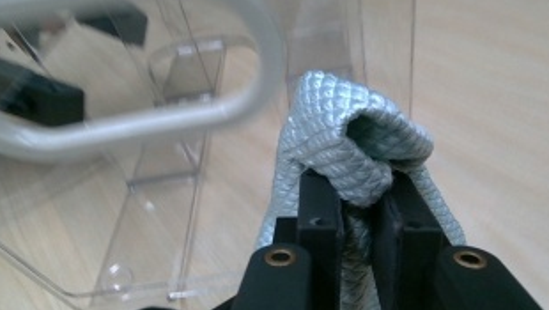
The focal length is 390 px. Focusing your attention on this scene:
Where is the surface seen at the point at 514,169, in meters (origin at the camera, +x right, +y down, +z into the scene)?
(0.125, 0.007, 0.189)

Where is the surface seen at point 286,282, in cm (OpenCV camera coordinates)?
(0.2, 2.1, 6.2)

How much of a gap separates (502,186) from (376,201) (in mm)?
132

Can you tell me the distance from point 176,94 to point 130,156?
0.066m

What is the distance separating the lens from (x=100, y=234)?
0.216 m

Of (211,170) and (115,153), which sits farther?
(115,153)

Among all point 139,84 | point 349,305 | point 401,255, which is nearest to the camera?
point 401,255

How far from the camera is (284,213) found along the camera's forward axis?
0.100 m

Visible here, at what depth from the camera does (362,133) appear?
91 millimetres

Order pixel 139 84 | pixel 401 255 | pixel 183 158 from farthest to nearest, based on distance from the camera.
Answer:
pixel 139 84
pixel 183 158
pixel 401 255

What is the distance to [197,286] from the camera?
0.180m

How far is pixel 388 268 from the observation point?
0.246ft

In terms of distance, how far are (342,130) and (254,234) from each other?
12.2 cm

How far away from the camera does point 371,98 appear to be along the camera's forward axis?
87 mm

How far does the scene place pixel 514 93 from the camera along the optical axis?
23.1 cm

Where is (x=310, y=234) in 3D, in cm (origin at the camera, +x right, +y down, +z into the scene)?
(0.7, 1.5, 7.3)

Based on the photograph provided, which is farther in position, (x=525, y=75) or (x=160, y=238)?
(x=525, y=75)

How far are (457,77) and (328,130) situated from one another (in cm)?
20.9

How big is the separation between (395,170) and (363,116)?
0.063ft

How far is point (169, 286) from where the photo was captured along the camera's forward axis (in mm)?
183

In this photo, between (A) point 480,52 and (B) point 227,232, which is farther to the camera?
(A) point 480,52

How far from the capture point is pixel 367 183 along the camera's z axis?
8.5 cm

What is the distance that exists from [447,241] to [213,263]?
13.6cm
